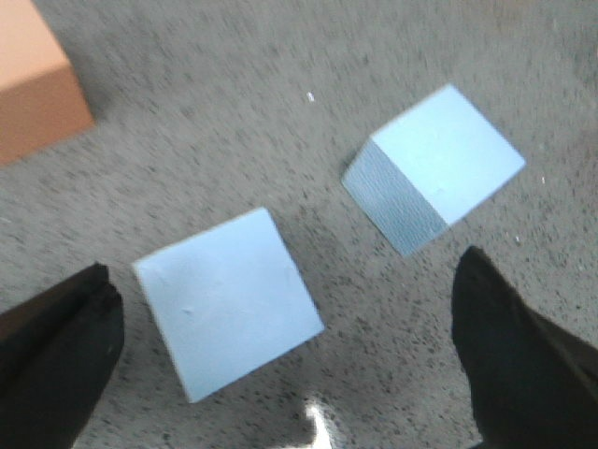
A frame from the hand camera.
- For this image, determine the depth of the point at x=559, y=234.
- 29.4 centimeters
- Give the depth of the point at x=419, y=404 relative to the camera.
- 24.0 centimeters
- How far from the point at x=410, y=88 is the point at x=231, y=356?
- 22.3 centimeters
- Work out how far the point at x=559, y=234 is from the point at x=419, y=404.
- 14.4 centimeters
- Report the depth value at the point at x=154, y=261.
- 18.6 centimeters
